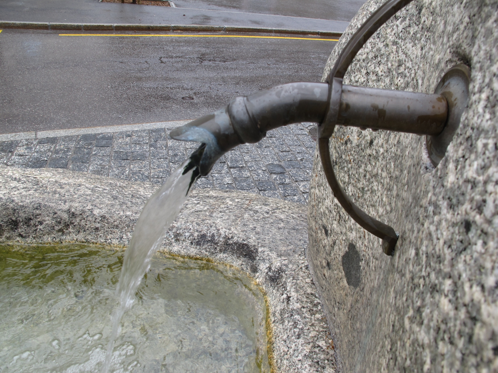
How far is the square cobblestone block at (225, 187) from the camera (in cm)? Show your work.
Opposite edges: (216, 186), (234, 186)
Real size ≈ 17.9 cm
Apparent size = 234 - 216 = 18 px
Focal length ≈ 390 px
Depth = focal length * real size / apparent size = 390 * 17.9 / 18 = 387.8 cm
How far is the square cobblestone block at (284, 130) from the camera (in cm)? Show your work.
Opposite edges: (275, 130), (291, 130)
Real size ≈ 20.7 cm
Apparent size = 291 - 275 = 16 px
Depth = focal length * real size / apparent size = 390 * 20.7 / 16 = 504.6 cm
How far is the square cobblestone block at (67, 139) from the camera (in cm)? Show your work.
Opposite edges: (59, 139), (76, 138)
Real size ≈ 20.9 cm
Apparent size = sqrt((76 - 59)^2 + (139 - 138)^2) = 17 px
Depth = focal length * real size / apparent size = 390 * 20.9 / 17 = 479.5 cm
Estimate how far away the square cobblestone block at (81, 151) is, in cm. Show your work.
Opposite edges: (74, 151), (91, 151)
Real size ≈ 19.6 cm
Apparent size = 91 - 74 = 17 px
Depth = focal length * real size / apparent size = 390 * 19.6 / 17 = 449.6 cm
